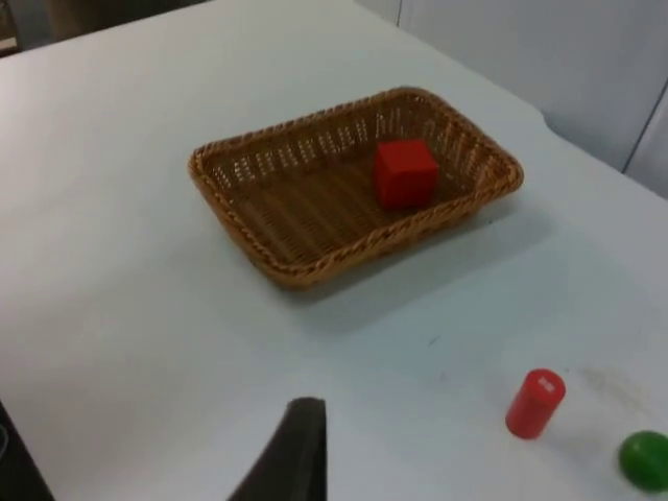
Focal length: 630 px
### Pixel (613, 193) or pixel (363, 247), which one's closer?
pixel (363, 247)

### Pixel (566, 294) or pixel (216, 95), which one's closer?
pixel (566, 294)

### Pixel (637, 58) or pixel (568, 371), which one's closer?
pixel (568, 371)

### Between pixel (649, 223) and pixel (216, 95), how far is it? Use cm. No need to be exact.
52

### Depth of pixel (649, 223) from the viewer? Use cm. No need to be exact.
68

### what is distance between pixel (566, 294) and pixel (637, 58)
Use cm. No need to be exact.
29

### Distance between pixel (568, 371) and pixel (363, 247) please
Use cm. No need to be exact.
20

